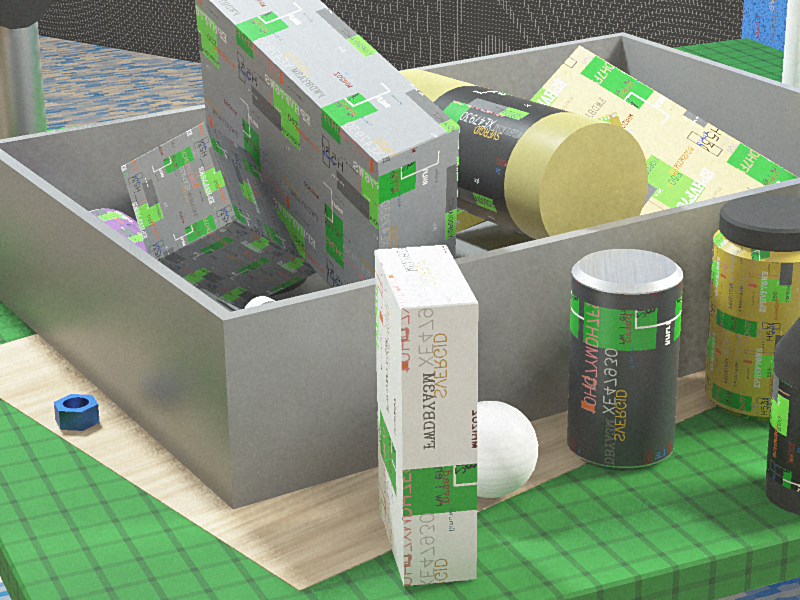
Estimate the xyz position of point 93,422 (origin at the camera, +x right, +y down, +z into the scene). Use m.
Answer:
(-0.197, 0.079, 1.153)

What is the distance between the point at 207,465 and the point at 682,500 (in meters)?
0.282

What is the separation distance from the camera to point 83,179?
53.72 inches

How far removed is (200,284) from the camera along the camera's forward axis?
1.222 metres

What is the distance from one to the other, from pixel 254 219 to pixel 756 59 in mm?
965

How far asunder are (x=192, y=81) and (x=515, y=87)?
9.360 feet

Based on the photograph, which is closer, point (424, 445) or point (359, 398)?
point (424, 445)

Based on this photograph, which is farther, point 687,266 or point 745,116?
point 745,116

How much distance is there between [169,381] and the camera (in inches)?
43.05

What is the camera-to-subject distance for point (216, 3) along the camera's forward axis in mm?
1191

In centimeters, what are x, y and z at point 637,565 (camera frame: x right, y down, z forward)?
(13.1, 14.6, 98.8)

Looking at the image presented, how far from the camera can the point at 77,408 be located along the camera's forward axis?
3.763 ft

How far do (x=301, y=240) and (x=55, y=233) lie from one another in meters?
0.166

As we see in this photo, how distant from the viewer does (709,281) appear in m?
1.199

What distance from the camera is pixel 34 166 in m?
1.340

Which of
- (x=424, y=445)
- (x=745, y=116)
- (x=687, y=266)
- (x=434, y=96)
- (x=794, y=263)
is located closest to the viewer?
(x=424, y=445)

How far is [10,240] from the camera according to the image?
130.3 cm
